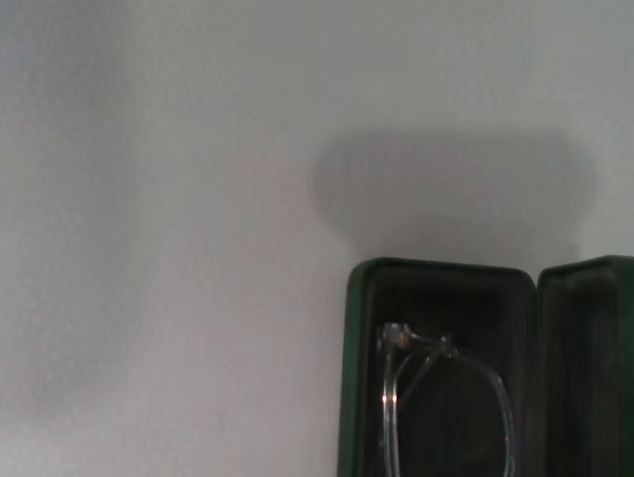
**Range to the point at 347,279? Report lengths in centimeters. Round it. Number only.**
25

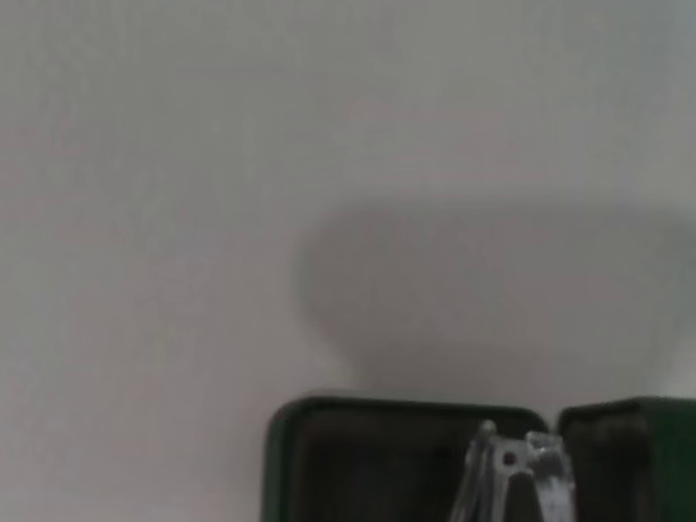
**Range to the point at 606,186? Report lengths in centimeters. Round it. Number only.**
28

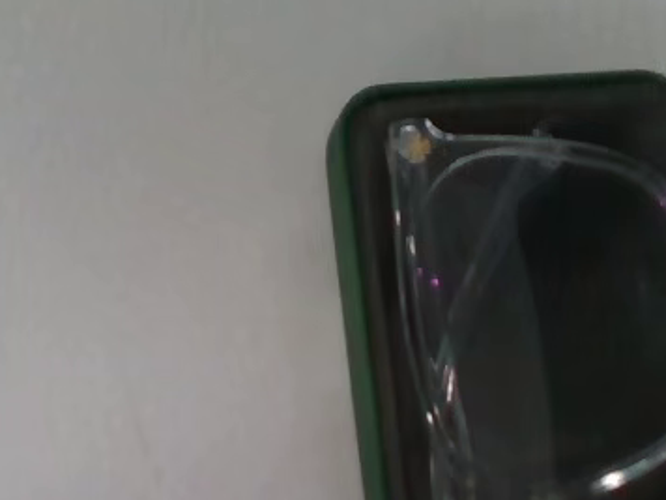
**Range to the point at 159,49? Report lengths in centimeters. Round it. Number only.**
22

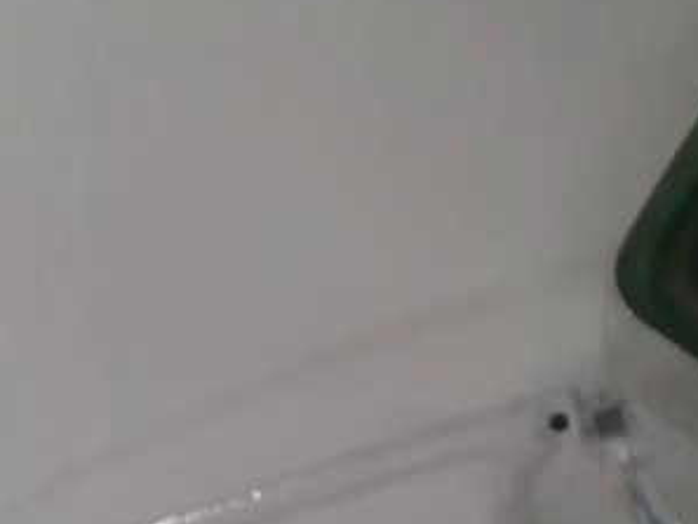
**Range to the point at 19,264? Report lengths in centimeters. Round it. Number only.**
20

